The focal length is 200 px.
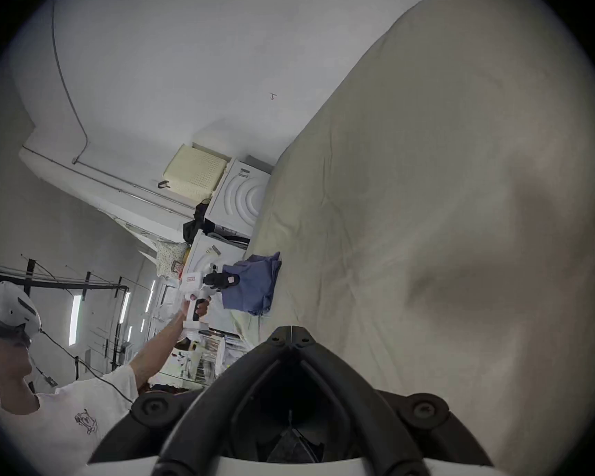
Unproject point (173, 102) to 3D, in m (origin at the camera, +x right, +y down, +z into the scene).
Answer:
(-0.914, -1.021, 1.036)

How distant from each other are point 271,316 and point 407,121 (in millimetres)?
465

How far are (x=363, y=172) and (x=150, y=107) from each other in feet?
5.882

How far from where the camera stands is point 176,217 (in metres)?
1.875

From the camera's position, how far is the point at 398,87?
268mm

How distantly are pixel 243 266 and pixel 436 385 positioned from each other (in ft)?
1.744

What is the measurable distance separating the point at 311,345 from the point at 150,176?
101.05 inches

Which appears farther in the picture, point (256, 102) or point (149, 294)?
point (149, 294)

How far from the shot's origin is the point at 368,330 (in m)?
0.183

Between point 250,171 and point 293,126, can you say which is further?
point 250,171

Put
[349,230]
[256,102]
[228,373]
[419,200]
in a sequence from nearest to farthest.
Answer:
[228,373], [419,200], [349,230], [256,102]

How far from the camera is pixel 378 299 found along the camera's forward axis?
18.9 cm

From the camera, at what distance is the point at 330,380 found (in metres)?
0.059

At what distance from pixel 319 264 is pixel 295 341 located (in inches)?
9.42

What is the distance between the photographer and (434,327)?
122 mm

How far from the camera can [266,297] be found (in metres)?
0.480

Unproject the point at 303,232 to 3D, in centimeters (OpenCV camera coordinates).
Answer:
(1.4, -1.1, 43.2)

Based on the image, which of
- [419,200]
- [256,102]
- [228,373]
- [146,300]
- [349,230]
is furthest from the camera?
[146,300]

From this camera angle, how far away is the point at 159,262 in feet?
3.933

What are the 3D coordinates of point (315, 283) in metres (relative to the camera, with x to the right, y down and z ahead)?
(0.030, 0.074, 0.315)

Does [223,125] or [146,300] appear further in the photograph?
[146,300]

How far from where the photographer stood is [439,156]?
166 mm

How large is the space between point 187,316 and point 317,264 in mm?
477
